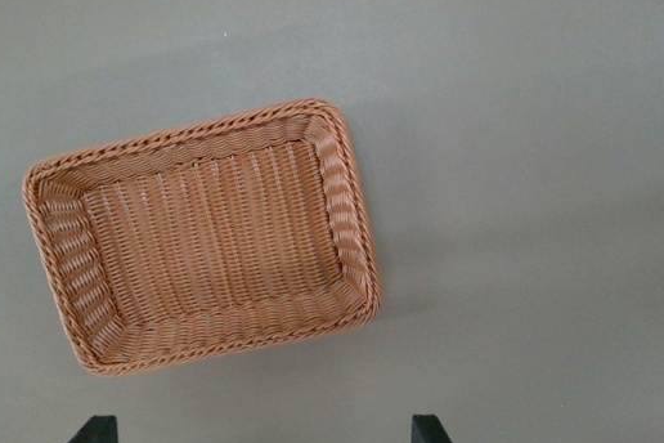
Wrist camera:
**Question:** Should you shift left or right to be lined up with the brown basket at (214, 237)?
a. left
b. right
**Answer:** a

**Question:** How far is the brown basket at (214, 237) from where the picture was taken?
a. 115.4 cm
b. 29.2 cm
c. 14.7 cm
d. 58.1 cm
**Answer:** d

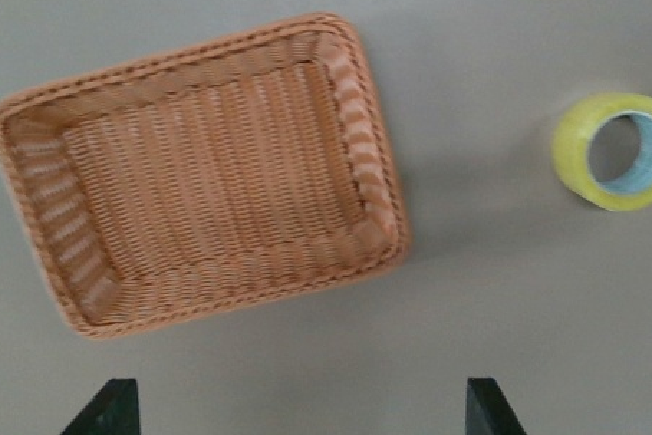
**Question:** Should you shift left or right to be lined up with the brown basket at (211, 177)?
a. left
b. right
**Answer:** a

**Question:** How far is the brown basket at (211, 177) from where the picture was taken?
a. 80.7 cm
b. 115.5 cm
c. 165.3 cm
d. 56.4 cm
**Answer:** d

